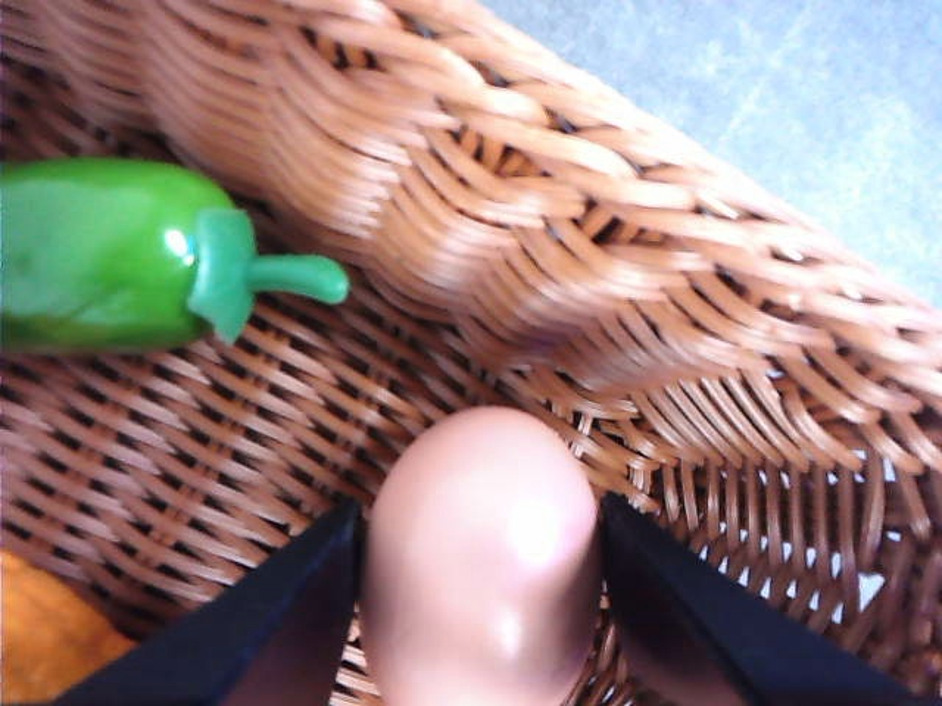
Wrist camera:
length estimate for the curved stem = 16 millimetres
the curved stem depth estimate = 103 millimetres
